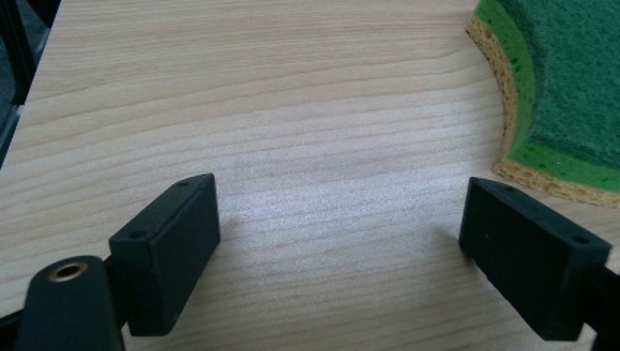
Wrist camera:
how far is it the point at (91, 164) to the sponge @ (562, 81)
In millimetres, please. about 165 millimetres
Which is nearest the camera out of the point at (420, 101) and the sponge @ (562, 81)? the sponge @ (562, 81)
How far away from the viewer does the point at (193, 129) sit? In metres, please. about 0.125 metres
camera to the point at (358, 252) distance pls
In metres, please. about 0.103 metres
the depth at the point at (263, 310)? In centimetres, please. about 9.6 centimetres
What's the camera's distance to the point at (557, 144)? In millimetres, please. about 94 millimetres
